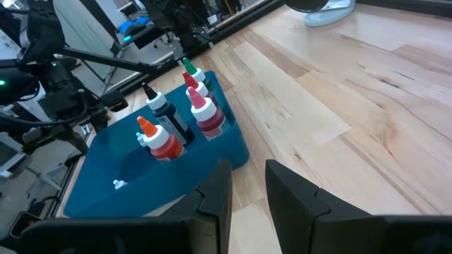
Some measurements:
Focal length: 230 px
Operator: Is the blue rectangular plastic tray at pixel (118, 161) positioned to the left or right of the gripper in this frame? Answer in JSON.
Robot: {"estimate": "left"}
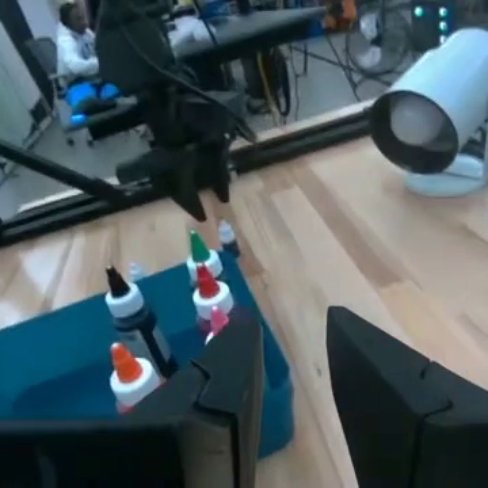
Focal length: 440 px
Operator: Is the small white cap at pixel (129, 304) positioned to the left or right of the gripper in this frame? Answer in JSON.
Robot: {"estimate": "left"}
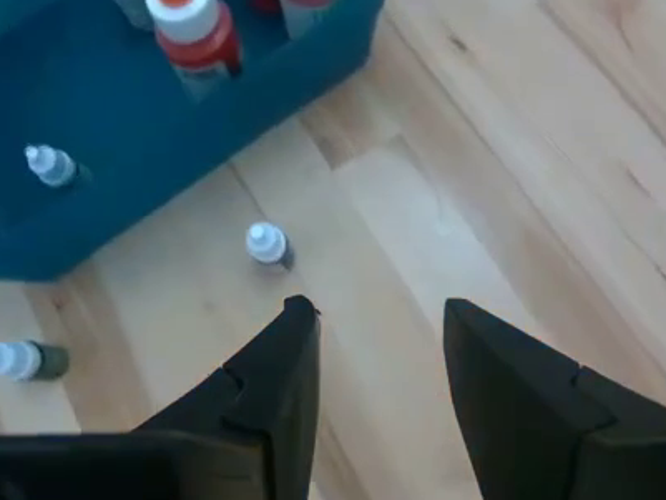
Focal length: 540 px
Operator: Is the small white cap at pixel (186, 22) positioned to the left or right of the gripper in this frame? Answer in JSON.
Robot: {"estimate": "left"}
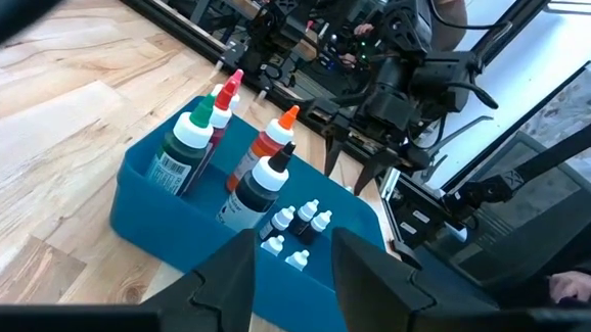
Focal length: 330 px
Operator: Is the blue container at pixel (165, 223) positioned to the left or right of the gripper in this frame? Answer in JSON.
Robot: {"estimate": "left"}
